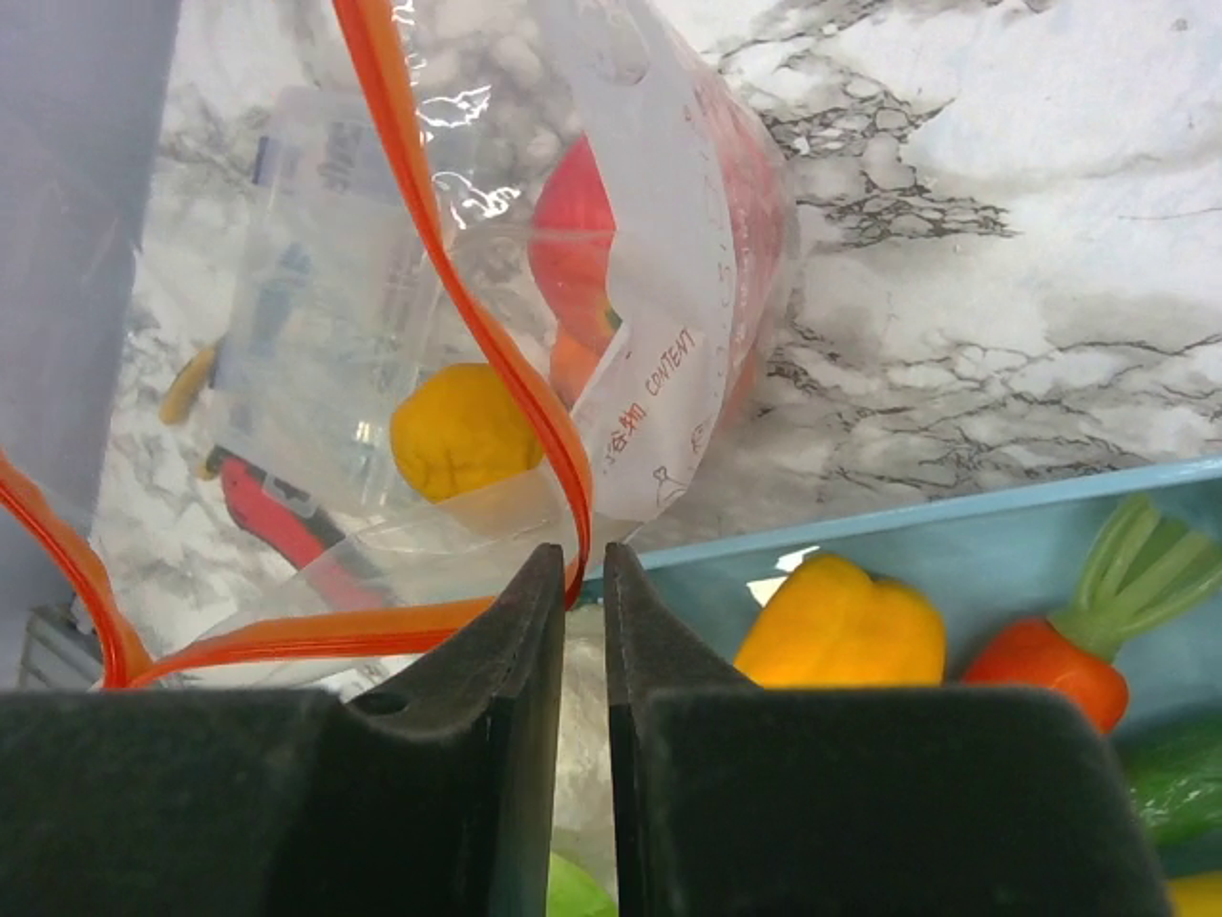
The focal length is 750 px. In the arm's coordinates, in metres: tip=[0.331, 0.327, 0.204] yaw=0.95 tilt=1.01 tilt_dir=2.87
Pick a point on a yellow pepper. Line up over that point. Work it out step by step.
Yellow pepper: at (837, 629)
Going straight down, the gripper lands at: (748, 538)
Offset right in the image ≈ 0.024 m
Offset up in the image ≈ -0.030 m
Image right, in the arm's axes = (cos(yaw), sin(yaw)) = (cos(0.95), sin(0.95)) = (0.582, 0.813)
Image up, in the arm's axes = (-sin(yaw), cos(yaw)) = (-0.813, 0.582)
Move = offset right × image right + offset up × image up = 0.024 × (0.582, 0.813) + (-0.030) × (-0.813, 0.582) = (0.038, 0.002) m
Goal = tip + move = (0.331, 0.327) + (0.038, 0.002) = (0.369, 0.329) m
Length of the move = √(0.038² + 0.002²) = 0.038 m
Lined up to begin with (within 0.02 m)? 0.038 ≥ 0.02, so no
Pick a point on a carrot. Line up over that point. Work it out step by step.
Carrot: at (1152, 568)
Going straight down, the gripper lands at: (748, 538)
Offset right in the image ≈ 0.113 m
Offset up in the image ≈ -0.010 m
Image right, in the arm's axes = (cos(yaw), sin(yaw)) = (cos(0.95), sin(0.95)) = (0.582, 0.813)
Image up, in the arm's axes = (-sin(yaw), cos(yaw)) = (-0.813, 0.582)
Move = offset right × image right + offset up × image up = 0.113 × (0.582, 0.813) + (-0.010) × (-0.813, 0.582) = (0.074, 0.086) m
Goal = tip + move = (0.331, 0.327) + (0.074, 0.086) = (0.405, 0.413) m
Length of the move = √(0.074² + 0.086²) = 0.113 m
Lined up to begin with (within 0.02 m)? 0.113 ≥ 0.02, so no
